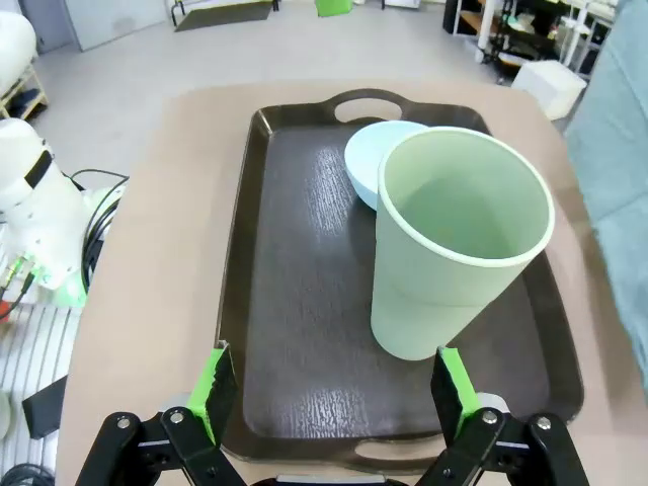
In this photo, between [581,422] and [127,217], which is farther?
[127,217]

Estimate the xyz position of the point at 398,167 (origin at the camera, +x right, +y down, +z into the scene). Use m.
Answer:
(0.035, -0.043, 0.182)

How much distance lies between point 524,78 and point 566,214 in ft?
6.434

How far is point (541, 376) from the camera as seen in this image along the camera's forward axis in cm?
25.0

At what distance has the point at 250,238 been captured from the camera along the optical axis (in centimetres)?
33.0

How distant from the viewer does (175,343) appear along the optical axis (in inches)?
11.21

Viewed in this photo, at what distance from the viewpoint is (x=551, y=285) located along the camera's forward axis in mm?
281

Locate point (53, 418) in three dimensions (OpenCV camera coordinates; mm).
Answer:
(-369, 223, 354)

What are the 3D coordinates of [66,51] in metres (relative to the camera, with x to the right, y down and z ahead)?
(-3.014, -2.302, 2.964)

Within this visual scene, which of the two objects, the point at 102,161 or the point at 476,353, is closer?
the point at 476,353

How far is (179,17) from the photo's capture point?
2957 millimetres

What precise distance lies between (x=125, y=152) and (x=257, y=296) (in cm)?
192.5

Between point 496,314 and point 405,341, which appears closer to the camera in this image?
point 405,341

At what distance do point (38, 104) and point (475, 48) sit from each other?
369.7 centimetres

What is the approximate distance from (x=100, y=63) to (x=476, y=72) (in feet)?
10.371

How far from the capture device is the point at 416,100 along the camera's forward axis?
1.521 ft

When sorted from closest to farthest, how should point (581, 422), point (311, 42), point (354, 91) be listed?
point (581, 422)
point (354, 91)
point (311, 42)

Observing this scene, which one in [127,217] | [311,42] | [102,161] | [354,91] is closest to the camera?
[127,217]

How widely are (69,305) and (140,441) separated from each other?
0.511 metres

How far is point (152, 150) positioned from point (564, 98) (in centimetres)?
222.4

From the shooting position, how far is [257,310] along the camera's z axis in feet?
0.970

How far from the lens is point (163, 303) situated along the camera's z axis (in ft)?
1.005

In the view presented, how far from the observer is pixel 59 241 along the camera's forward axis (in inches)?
17.17
